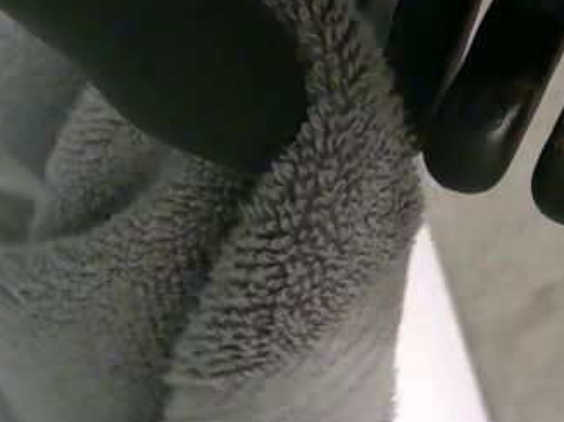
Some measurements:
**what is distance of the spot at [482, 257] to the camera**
About 31.9 inches

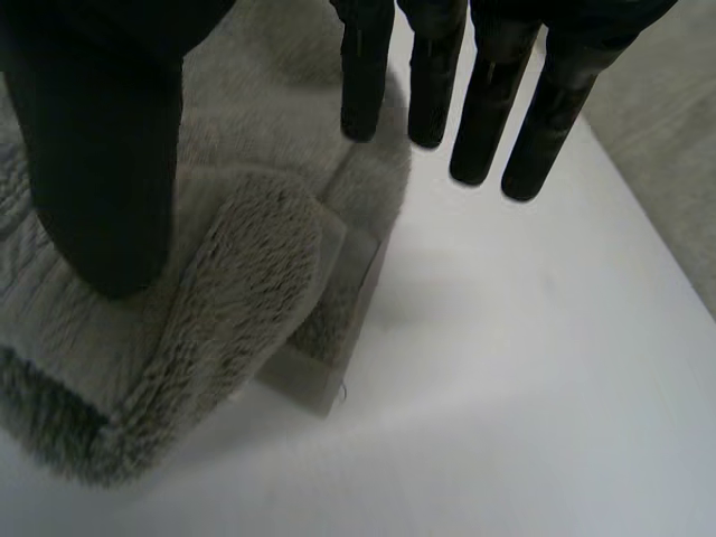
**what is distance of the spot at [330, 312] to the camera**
About 8.4 inches

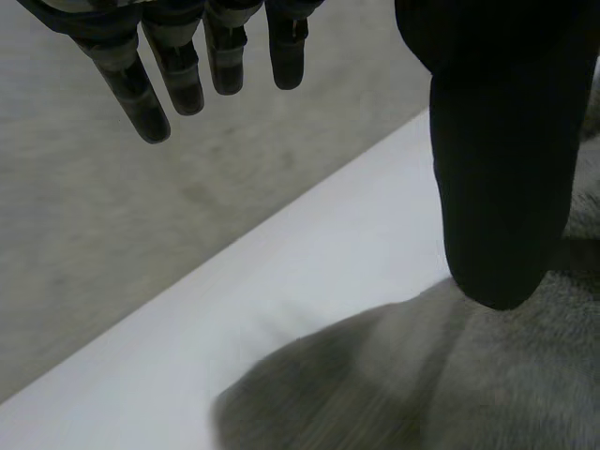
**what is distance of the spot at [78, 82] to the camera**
About 20.4 inches

